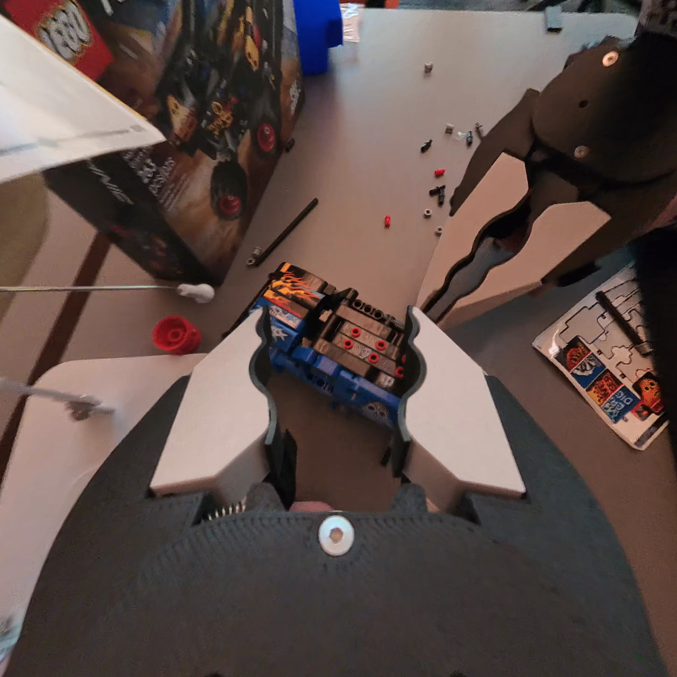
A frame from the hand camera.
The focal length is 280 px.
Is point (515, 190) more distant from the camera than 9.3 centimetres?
yes
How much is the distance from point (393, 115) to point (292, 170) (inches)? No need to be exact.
They're about 6 inches apart.
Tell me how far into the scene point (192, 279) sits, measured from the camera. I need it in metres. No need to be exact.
0.26 metres from the camera.
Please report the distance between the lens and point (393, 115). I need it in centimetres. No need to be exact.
Roughly 33 centimetres from the viewpoint.
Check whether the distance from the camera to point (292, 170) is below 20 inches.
yes
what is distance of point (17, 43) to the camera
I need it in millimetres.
Depth: 81 millimetres.
